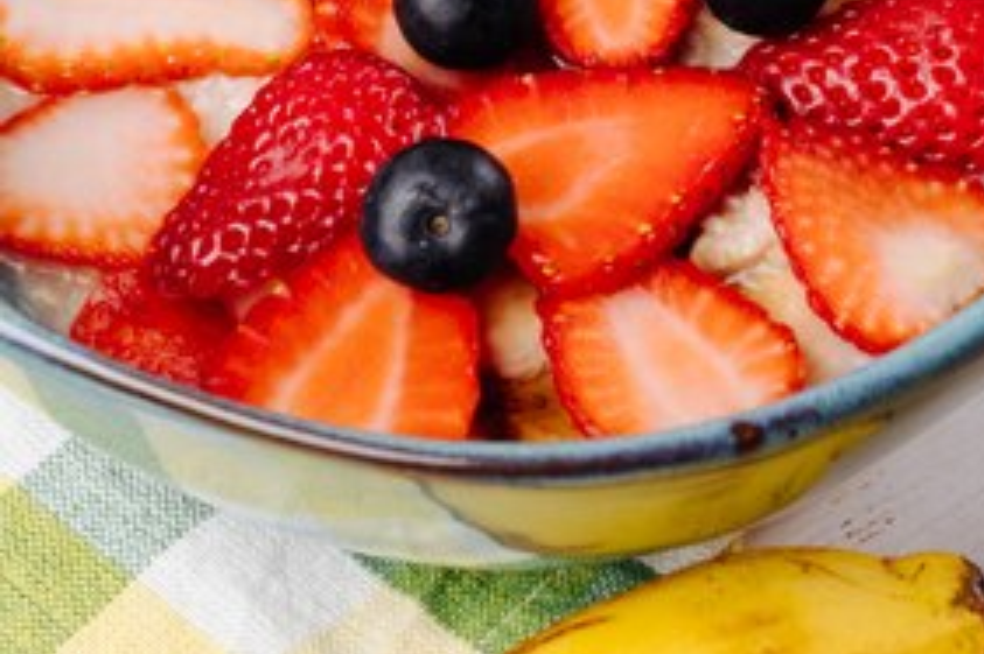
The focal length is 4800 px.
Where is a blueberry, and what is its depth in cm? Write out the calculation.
Pixel: (439, 215)
Edge pixels: (376, 267), (502, 166)
Apparent span = √((502 - 376)² + (267 - 166)²) = 161 px
Real span ≈ 1.6 cm
Distance = focal length · real span / apparent span = 4800 · 1.6 / 161 = 47.7 cm
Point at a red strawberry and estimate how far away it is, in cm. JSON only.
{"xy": [929, 75], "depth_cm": 50.4}
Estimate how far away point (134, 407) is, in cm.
44.6
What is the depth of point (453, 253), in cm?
48.2
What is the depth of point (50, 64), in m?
0.518
